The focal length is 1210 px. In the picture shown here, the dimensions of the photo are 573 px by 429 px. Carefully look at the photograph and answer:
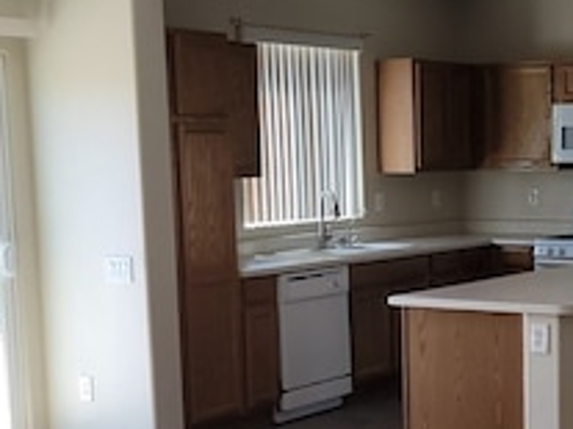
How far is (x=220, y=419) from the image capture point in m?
6.69

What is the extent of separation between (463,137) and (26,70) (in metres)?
3.36

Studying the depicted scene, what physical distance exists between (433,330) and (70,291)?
6.73 feet

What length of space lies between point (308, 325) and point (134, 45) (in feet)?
6.37

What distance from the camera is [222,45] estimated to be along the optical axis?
21.9ft

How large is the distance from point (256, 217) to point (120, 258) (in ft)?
5.17

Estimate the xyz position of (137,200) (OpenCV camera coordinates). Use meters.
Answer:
(-0.69, -0.06, 5.99)

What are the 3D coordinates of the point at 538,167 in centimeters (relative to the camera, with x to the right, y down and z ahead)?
(179, -35, 853)

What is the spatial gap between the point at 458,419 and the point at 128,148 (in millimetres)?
2090

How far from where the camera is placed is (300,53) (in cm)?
781

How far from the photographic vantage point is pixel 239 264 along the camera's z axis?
22.6 ft

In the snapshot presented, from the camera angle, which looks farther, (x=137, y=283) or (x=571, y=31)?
(x=571, y=31)

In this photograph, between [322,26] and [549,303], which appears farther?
[322,26]

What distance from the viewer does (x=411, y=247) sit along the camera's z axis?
308 inches

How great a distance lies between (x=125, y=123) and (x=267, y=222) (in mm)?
1779

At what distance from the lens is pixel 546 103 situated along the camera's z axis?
836 centimetres

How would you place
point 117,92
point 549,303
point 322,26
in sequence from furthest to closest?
point 322,26, point 117,92, point 549,303

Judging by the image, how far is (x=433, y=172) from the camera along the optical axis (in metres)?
8.85

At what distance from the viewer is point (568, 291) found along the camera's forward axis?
5.06 metres

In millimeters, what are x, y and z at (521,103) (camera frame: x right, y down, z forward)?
(1660, -795, 8512)

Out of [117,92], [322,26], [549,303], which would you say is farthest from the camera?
[322,26]

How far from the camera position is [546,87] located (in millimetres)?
8355

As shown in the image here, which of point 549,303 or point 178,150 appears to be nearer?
point 549,303
